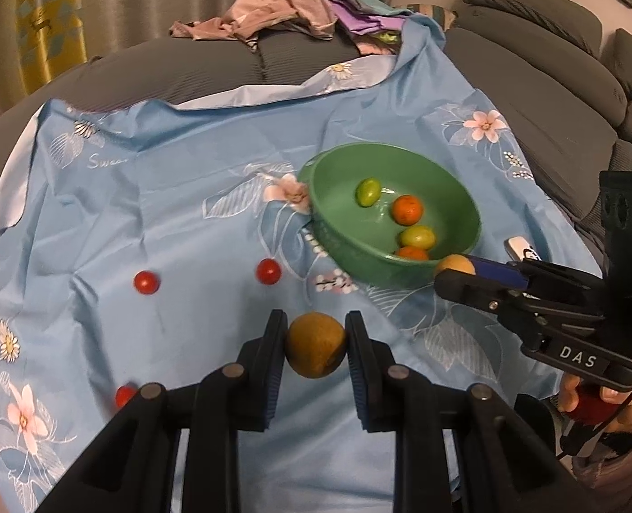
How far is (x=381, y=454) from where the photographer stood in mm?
190

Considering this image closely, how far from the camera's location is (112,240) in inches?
10.61

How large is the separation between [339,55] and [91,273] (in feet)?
2.29

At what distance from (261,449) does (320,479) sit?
5.5 cm

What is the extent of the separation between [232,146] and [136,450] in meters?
0.48

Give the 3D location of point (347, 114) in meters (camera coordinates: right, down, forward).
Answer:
(0.063, -0.288, 0.503)

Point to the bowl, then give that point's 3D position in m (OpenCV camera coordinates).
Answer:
[331, 171], at (0.020, -0.108, 0.340)

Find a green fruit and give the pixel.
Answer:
(367,191)

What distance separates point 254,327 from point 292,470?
0.467ft

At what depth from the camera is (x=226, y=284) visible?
0.950ft

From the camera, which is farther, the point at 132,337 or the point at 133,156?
the point at 133,156

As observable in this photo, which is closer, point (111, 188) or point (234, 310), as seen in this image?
point (234, 310)

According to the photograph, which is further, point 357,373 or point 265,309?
point 265,309

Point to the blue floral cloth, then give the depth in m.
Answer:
(193,207), 0.314 m

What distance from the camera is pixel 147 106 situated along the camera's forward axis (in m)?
0.38

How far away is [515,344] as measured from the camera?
0.25 meters

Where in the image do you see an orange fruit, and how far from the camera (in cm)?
[407, 209], 34.1 cm

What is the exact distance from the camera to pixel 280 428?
196 millimetres

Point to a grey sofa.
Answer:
(543,104)

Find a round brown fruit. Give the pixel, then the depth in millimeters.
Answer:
(316, 350), 99 millimeters

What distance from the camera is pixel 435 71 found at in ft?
1.92

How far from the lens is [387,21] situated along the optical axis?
1.583 ft

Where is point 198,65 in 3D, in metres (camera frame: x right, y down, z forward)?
(-0.245, -0.395, 0.432)
